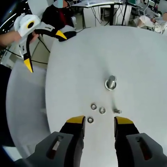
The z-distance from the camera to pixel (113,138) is seventeen centimetres.
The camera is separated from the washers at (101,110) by twenty-one centimetres.
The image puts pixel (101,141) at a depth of eighteen centimetres.
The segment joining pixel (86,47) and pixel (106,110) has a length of twenty-seven centimetres.
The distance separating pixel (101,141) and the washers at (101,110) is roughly eleven centimetres.
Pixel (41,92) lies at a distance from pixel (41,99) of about three centimetres.
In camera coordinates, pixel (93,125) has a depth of twenty centimetres.
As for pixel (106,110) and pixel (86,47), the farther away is pixel (86,47).
